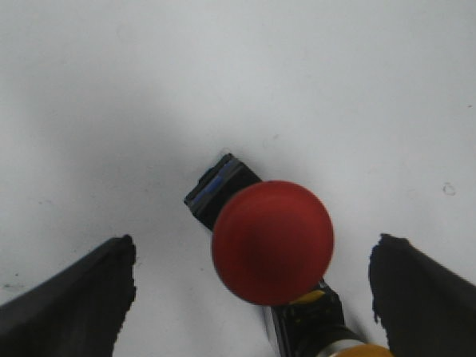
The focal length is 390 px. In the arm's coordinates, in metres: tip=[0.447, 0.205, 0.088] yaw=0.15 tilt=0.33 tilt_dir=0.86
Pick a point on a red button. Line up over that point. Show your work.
Red button: pixel (272, 241)
Going straight down, the gripper lands at: (251, 282)
Error right in the picture: about 0.007 m
Error up in the picture: about 0.013 m
Picture right, in the arm's axes = (cos(yaw), sin(yaw)) = (cos(0.15), sin(0.15)) = (0.989, 0.149)
Picture up, in the arm's axes = (-sin(yaw), cos(yaw)) = (-0.149, 0.989)
Move = error right * picture right + error up * picture up = 0.007 * (0.989, 0.149) + 0.013 * (-0.149, 0.989) = (0.005, 0.014) m
New position = tip + move = (0.447, 0.205) + (0.005, 0.014) = (0.452, 0.219) m
Length of the move = sqrt(0.005^2 + 0.014^2) = 0.015 m
Lined up already (within 0.02 m)? 0.015 < 0.02, so yes
